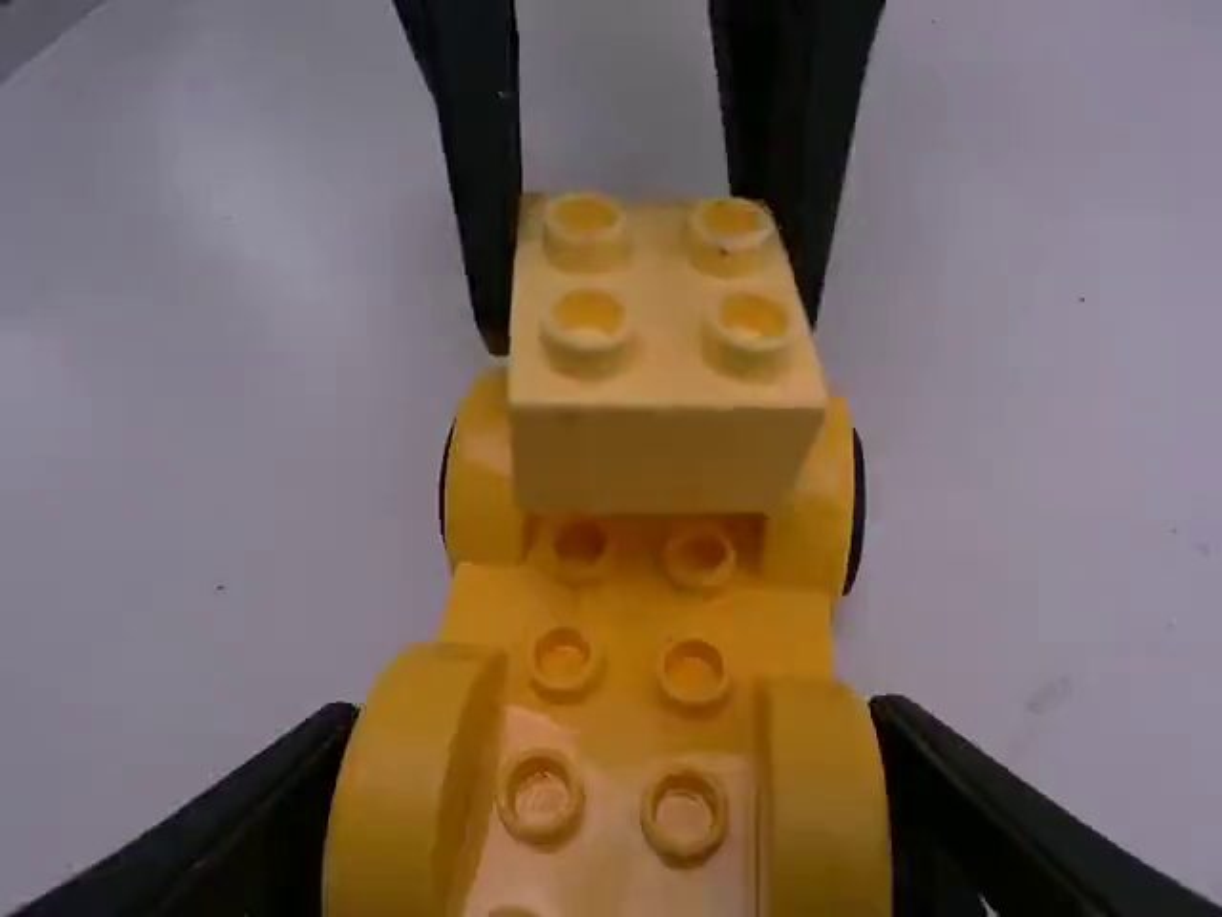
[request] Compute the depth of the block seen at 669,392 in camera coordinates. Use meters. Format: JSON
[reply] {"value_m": 0.073}
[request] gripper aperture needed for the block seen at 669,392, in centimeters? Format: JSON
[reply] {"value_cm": 3.1}
